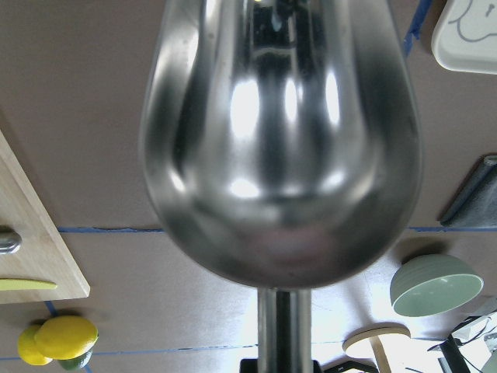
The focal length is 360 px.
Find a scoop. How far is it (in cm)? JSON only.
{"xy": [279, 140], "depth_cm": 11.5}
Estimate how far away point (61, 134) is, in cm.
33.3
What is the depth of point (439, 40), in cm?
29.4
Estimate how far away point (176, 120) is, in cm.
12.5
